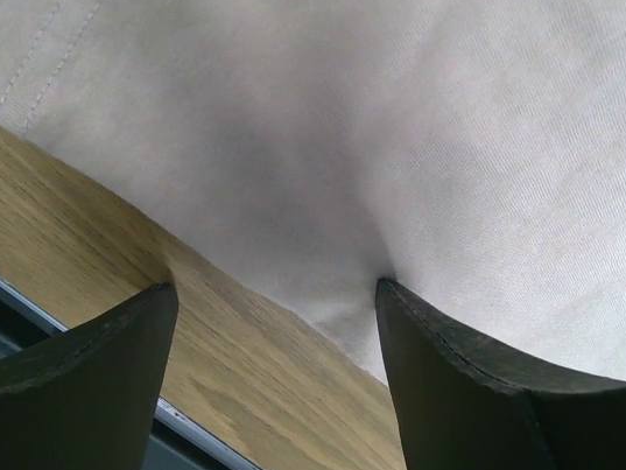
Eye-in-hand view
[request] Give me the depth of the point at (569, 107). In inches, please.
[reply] 4.8in.
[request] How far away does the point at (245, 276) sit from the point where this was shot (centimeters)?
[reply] 14.7cm.
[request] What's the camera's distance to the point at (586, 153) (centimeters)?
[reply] 13.0cm.
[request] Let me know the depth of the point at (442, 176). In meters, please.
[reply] 0.131m.
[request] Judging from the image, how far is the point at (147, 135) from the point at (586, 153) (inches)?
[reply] 4.8in.
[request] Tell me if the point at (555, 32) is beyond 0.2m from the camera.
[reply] No.
